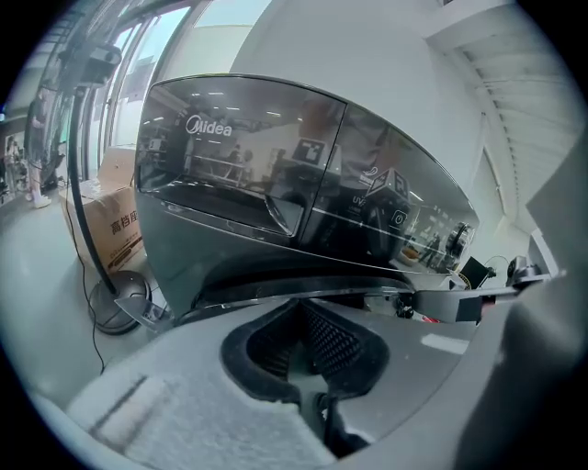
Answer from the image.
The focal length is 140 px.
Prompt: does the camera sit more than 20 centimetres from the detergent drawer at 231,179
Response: No.

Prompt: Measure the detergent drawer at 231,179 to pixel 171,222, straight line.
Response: 8.8 centimetres.

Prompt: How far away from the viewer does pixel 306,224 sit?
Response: 11.8 centimetres.

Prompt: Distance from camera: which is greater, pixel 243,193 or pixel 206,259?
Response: Pixel 206,259.

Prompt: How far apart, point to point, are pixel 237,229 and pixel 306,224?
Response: 6.2 centimetres.

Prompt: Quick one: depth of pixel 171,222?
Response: 11.9 centimetres.

